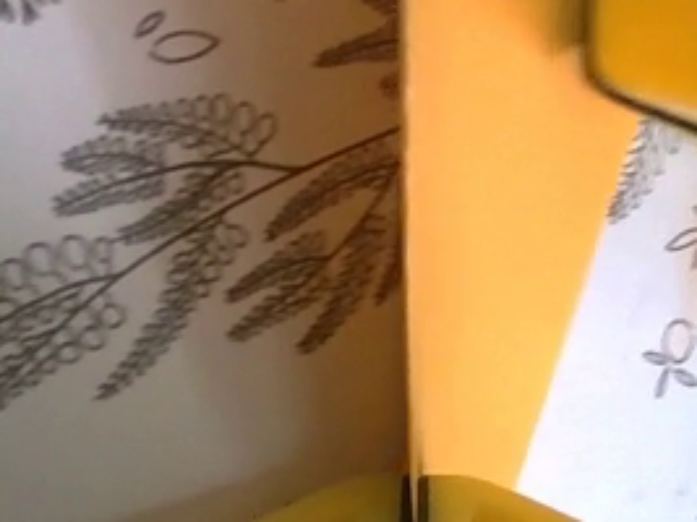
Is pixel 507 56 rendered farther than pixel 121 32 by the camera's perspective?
Yes

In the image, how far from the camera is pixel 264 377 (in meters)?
0.09

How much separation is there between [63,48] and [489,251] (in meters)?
0.05

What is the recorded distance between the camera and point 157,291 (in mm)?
85

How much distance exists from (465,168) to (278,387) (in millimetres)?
29

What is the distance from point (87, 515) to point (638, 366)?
2.70 inches

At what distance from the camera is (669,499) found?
0.421ft

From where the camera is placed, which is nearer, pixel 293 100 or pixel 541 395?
pixel 293 100

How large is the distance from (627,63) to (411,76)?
0.02 m

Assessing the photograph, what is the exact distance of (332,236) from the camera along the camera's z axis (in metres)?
0.10

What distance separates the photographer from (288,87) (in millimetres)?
91

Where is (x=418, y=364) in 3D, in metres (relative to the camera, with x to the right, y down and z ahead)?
(0.007, 0.010, 0.099)

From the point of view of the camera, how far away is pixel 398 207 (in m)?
0.10

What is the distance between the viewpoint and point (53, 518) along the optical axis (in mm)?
82

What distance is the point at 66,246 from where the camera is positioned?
0.08 meters

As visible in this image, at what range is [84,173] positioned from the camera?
0.08 metres

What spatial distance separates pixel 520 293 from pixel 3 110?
0.06 meters

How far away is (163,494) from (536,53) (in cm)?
5.8

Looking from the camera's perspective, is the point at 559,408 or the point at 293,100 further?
the point at 559,408

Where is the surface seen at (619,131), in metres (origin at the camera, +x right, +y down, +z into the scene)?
(0.032, -0.015, 0.118)

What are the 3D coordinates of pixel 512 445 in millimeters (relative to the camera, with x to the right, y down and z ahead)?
(18, 20, 111)
